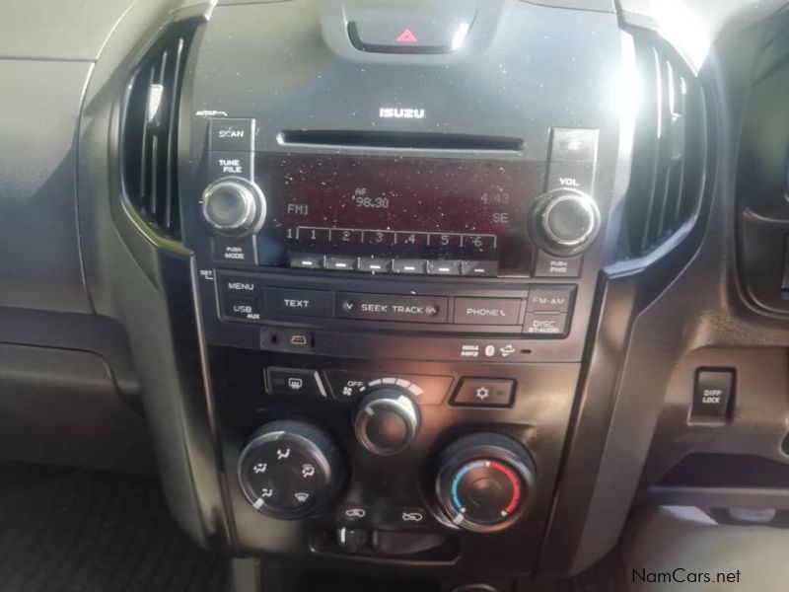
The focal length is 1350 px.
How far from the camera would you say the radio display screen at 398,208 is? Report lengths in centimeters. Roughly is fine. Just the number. 69
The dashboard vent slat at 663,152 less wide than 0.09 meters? Yes.
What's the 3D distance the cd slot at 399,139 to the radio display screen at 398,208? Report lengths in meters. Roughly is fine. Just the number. 0.04
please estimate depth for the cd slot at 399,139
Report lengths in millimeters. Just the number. 686
